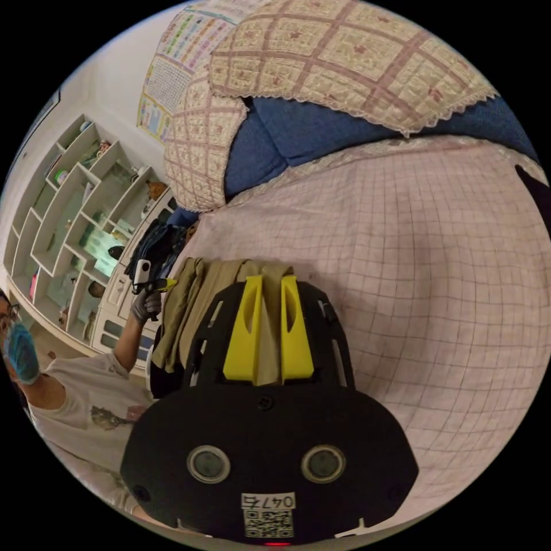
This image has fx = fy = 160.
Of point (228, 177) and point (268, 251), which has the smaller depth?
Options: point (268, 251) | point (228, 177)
point (268, 251)
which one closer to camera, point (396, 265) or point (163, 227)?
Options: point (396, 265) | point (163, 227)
point (396, 265)
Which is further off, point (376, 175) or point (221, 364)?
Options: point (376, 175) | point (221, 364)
point (376, 175)
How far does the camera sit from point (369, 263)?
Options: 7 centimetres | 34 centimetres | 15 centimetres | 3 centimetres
15 centimetres
